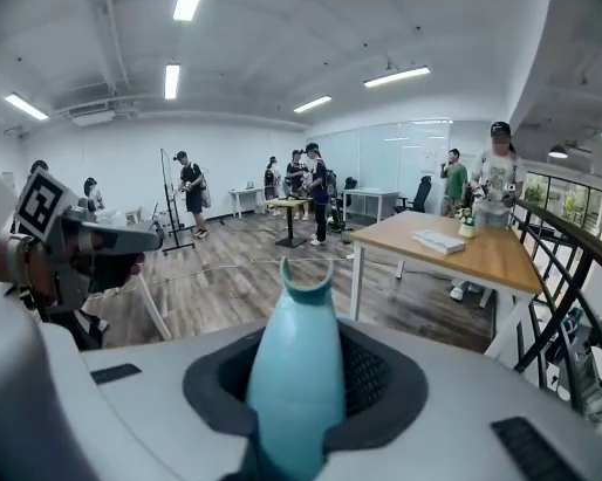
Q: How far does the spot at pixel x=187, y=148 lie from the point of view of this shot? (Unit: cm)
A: 380.5 cm
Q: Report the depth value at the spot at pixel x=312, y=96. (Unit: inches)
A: 168.4 in
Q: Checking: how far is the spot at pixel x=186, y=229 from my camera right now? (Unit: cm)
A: 398.9 cm
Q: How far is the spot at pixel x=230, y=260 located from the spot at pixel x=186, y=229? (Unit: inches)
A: 94.7 in
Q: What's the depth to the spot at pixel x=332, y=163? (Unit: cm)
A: 510.9 cm
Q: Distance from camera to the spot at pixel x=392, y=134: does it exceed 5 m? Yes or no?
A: no
